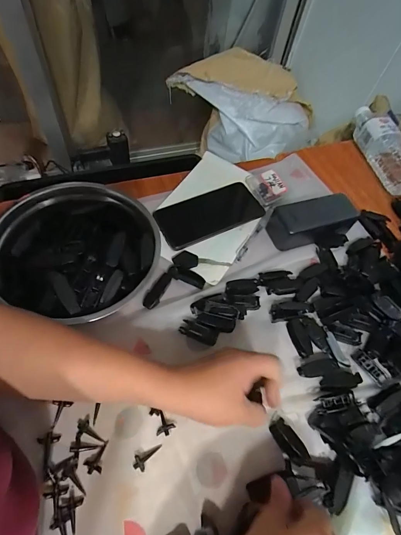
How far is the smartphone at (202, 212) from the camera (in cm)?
48.9
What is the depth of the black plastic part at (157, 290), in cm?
41.4
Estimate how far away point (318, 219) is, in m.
0.450
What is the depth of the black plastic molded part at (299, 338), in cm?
40.8
